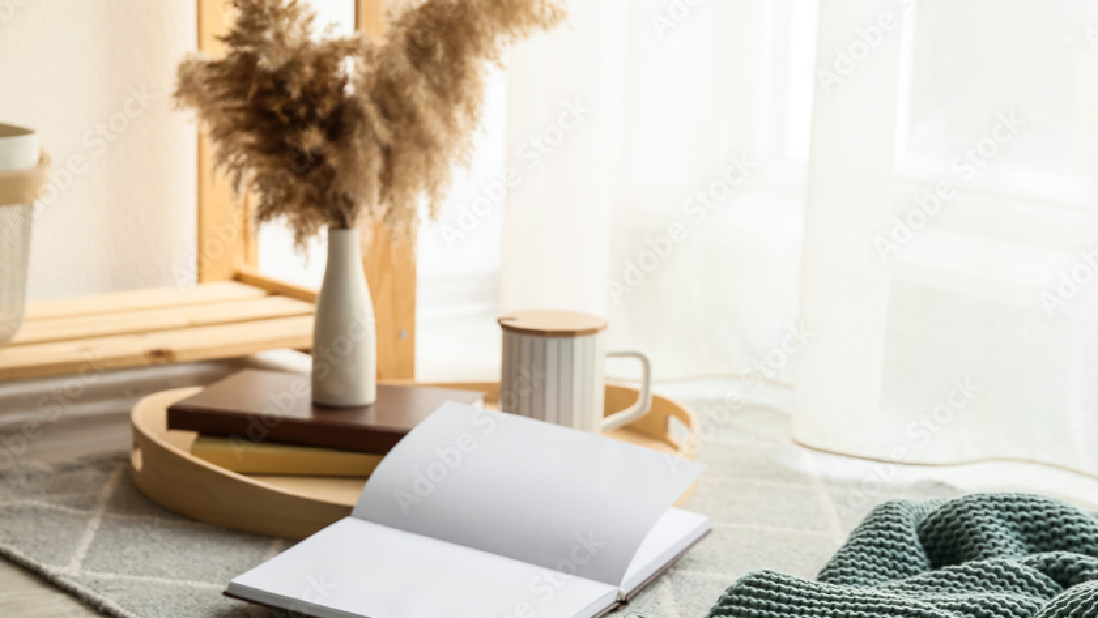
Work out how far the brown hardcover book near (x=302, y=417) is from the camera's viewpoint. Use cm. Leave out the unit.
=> 138
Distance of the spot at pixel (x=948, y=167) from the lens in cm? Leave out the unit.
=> 157
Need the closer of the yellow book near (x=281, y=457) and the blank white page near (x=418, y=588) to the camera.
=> blank white page
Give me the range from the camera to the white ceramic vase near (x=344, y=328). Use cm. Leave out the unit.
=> 140
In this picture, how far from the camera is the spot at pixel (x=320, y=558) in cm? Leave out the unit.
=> 118
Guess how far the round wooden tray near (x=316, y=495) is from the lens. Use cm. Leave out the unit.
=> 133
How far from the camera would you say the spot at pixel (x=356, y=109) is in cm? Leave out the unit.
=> 134
